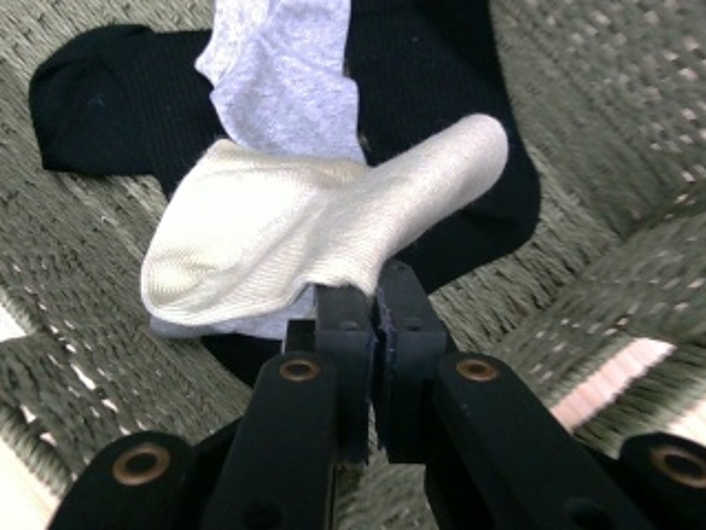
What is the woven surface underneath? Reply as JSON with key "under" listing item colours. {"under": ["black", "grey", "cream"]}
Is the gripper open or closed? Closed, or nearly so
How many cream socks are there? One
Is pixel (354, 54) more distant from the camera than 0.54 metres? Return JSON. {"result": false}
